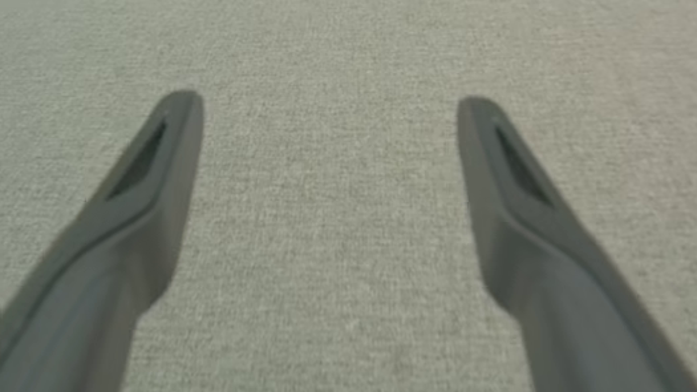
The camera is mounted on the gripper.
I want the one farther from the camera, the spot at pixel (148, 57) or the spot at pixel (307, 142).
the spot at pixel (148, 57)
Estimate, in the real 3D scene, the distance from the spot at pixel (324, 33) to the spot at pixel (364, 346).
17.8 cm
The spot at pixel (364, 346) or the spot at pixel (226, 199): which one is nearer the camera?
the spot at pixel (364, 346)
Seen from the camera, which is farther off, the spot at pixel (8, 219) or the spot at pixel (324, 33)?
the spot at pixel (324, 33)
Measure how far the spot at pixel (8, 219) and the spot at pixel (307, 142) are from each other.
11.6 cm
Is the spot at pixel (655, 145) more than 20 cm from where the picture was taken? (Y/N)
Y
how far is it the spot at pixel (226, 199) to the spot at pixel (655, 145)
16.0 cm
